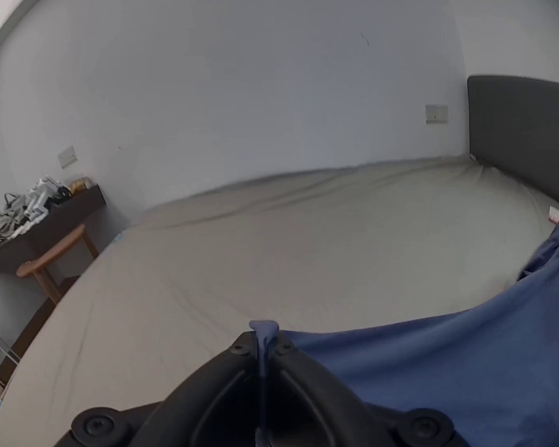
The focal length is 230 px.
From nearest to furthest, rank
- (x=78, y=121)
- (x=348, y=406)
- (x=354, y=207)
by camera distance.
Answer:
(x=348, y=406) → (x=354, y=207) → (x=78, y=121)

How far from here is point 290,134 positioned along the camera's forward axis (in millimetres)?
1051

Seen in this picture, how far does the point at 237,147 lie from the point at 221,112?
19.0 centimetres

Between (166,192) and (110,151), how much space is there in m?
0.423

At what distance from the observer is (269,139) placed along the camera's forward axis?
1.056 m

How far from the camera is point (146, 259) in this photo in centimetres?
66.5

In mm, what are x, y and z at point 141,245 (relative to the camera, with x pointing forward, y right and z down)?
(768, -529, 80)

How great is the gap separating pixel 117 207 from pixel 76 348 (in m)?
1.040

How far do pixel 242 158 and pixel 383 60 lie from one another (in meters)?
0.885

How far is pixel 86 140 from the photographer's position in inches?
37.33

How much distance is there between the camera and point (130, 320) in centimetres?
42.6

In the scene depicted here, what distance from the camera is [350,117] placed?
1.019m

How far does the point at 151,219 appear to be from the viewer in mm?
991

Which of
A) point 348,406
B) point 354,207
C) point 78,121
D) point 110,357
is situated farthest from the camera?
point 78,121

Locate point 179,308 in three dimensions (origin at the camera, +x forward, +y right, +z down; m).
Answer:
(0.452, -0.220, 0.188)

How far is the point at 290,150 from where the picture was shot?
1.086m

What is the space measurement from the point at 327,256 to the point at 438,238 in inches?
11.92

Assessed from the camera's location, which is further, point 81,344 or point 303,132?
point 303,132

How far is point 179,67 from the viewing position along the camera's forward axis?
2.811ft

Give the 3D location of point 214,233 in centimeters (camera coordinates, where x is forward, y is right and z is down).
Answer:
(73.6, -21.4, 3.3)

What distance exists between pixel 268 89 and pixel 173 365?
108.3cm

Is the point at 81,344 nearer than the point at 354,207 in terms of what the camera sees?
Yes
